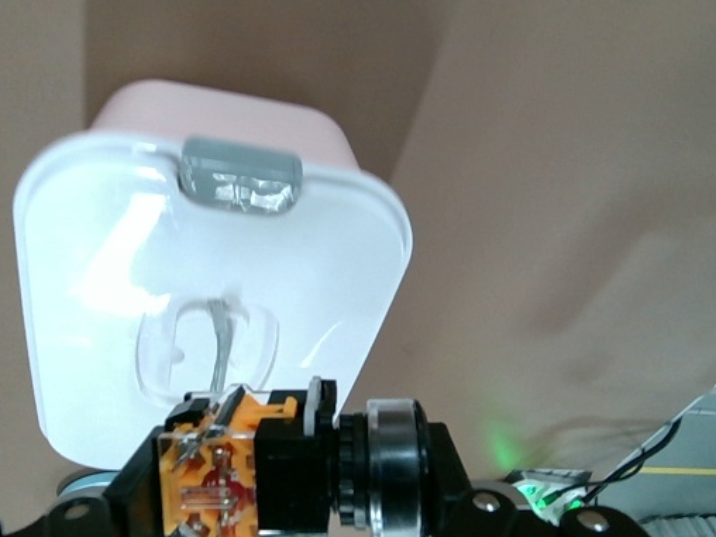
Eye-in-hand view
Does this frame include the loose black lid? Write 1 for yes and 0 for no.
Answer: 0
the box lid located at (205, 315) further than 66 centimetres from cam
Write 1 for yes and 0 for no.
Answer: 0
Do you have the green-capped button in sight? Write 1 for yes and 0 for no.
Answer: 0
